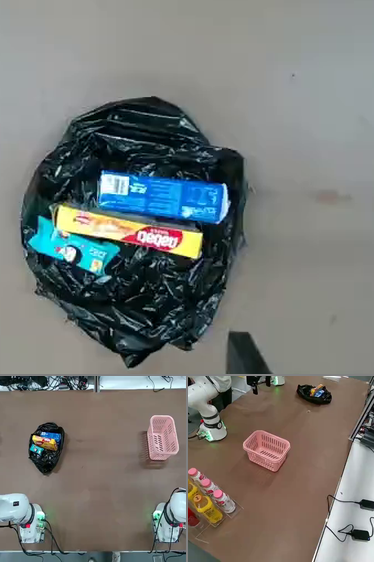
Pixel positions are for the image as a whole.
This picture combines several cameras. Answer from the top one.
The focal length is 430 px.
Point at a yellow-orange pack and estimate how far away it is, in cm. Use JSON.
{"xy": [127, 231], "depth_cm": 58.0}
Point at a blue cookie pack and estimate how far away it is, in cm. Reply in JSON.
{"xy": [162, 198], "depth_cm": 60.8}
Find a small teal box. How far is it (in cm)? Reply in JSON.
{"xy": [73, 246], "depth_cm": 65.0}
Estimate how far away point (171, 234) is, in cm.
58.2
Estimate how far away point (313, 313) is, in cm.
69.7
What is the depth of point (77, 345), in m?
0.709
